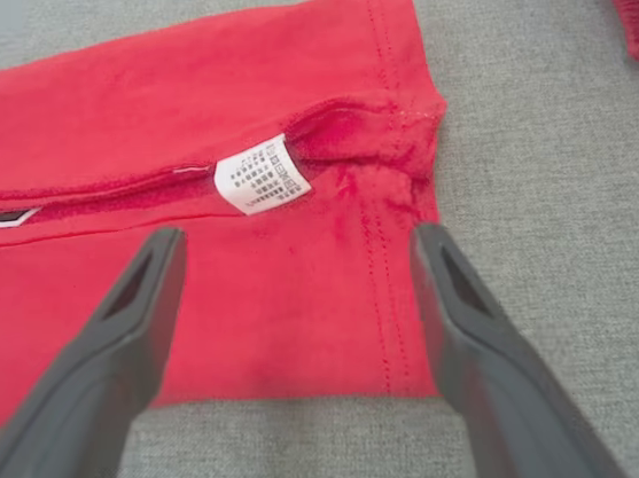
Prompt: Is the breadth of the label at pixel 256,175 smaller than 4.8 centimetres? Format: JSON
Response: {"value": true}

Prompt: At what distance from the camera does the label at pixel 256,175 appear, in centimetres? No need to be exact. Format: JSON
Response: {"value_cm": 18}

